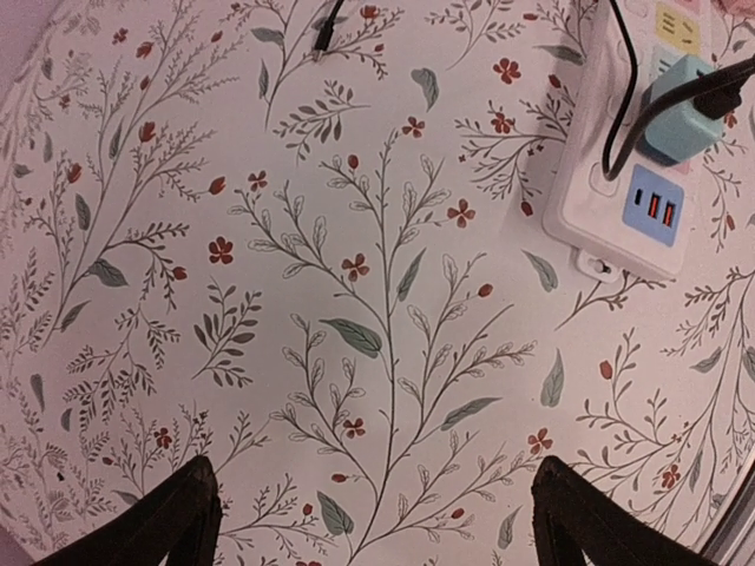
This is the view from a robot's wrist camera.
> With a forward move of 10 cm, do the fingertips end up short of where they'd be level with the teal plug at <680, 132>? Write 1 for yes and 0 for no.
0
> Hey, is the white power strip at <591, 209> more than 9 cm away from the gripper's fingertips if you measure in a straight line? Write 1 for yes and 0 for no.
1
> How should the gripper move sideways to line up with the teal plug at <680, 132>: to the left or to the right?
right
